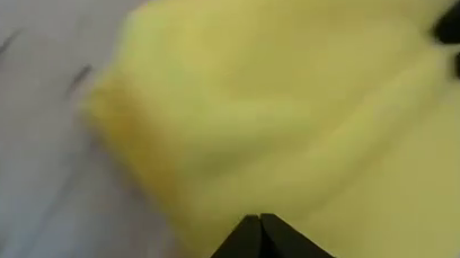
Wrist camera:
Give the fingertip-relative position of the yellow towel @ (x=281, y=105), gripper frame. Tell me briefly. Shift 0.4 inches right, 1.2 inches up and 1.3 inches forward.
